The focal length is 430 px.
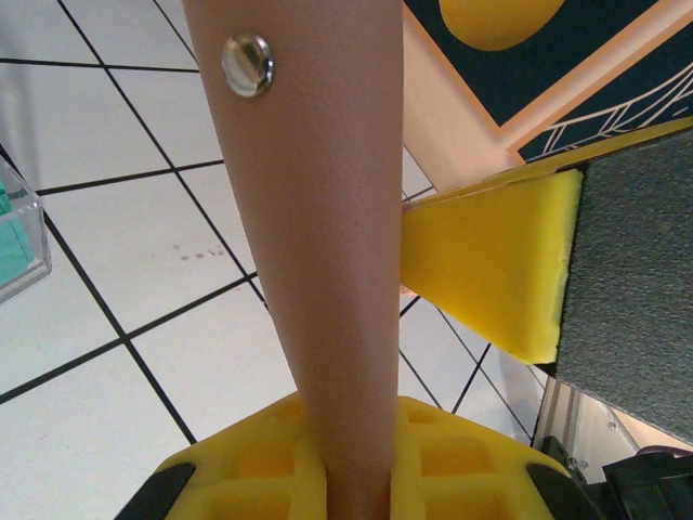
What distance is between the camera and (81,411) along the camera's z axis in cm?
20.8

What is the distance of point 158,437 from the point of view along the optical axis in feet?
0.74

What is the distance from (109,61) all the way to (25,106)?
91 millimetres

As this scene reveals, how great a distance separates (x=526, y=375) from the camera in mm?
529

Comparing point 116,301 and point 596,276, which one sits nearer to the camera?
point 596,276

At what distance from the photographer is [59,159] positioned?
0.27 meters

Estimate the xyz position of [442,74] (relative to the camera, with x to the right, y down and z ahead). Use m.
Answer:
(0.146, -0.280, 0.634)

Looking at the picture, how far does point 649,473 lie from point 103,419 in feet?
1.28

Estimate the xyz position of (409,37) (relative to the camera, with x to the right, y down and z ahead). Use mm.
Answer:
(98, -339, 641)

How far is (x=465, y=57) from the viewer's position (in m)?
0.61

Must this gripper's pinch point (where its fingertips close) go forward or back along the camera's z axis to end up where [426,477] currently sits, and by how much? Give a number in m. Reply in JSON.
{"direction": "back", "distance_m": 0.026}

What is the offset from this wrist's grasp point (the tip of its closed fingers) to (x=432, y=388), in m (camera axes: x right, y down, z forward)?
(0.080, 0.082, 0.302)

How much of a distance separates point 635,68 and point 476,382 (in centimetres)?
43.1

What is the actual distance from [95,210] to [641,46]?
0.61m

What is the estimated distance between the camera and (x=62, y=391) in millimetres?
207

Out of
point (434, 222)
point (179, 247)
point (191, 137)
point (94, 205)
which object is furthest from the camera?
point (191, 137)

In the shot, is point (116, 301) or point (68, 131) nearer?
point (116, 301)

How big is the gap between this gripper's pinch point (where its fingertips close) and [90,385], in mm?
182

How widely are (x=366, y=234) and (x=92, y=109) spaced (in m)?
0.33

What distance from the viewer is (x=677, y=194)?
0.05 metres

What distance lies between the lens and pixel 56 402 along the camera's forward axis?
204mm

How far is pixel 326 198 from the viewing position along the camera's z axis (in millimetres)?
49

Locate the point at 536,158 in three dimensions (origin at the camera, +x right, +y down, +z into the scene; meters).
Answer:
(0.273, -0.148, 0.606)

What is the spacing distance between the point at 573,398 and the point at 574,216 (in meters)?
0.62

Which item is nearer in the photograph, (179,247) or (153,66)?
(179,247)

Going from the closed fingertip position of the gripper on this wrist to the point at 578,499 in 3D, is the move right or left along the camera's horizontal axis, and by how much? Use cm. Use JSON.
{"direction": "right", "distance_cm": 2.9}

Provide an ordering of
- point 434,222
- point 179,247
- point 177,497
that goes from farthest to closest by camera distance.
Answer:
point 179,247
point 434,222
point 177,497
